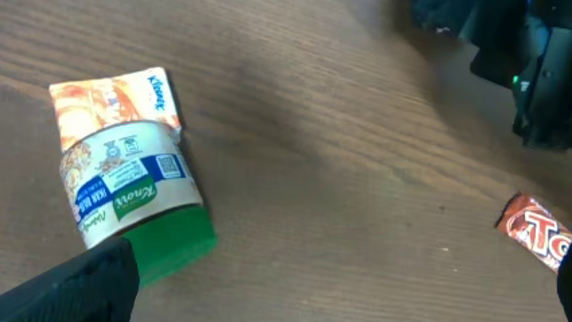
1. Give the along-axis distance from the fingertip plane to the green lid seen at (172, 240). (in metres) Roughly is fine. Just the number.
0.11
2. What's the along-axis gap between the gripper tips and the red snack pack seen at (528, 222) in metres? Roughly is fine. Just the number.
0.24
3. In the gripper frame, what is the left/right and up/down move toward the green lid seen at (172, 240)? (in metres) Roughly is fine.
0.09 left and 0.10 down
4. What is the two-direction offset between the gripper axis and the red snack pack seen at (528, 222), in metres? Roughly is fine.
0.17 right and 0.19 down
